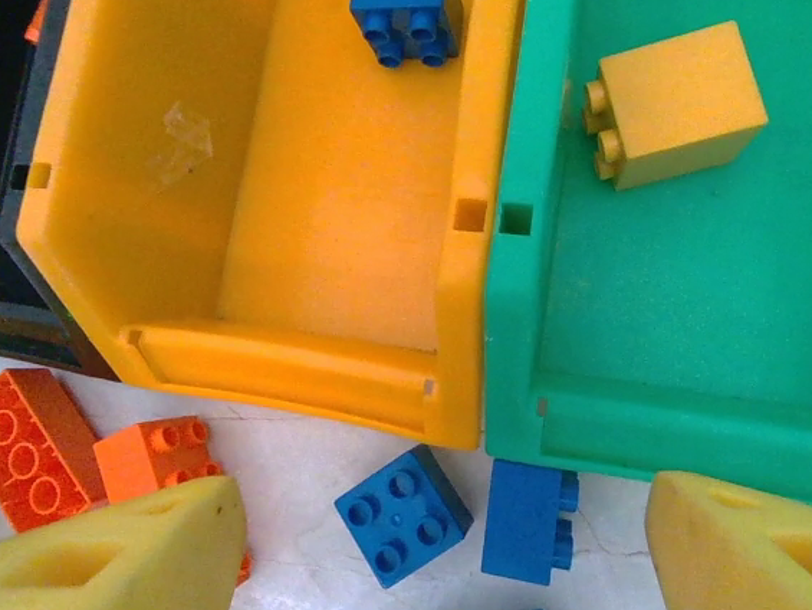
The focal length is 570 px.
Without moving the yellow-orange bin at 314,361, would the gripper need to be moved left to get in line with it?
Yes
Quick check: is the green bin at 628,420 to the left of the end effector?
No
Would the gripper fingertips overshoot the green bin at 628,420 given a forward move of 8 cm?
Yes
